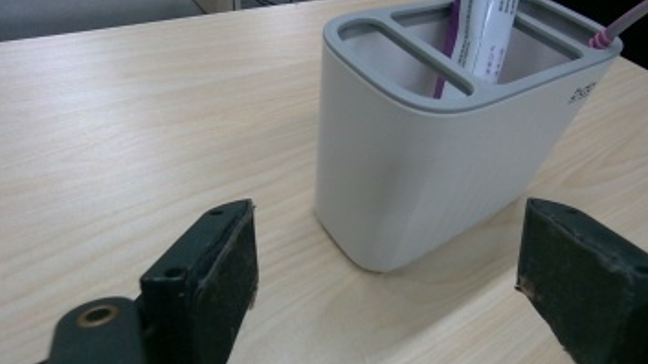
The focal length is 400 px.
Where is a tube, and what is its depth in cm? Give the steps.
Position in the image: (489, 21)
Edge pixels: (452, 16), (511, 29)
Span in pixels = √((511 − 452)² + (29 − 16)²) = 60 px
Physical span ≈ 3.0 cm
Depth = focal length × physical span ÷ span in pixels = 400 × 3.0 ÷ 60 = 20.0 cm
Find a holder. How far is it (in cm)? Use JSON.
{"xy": [437, 147], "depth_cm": 15.1}
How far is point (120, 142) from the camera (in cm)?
25.9
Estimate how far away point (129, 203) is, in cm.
22.7
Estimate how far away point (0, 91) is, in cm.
27.6
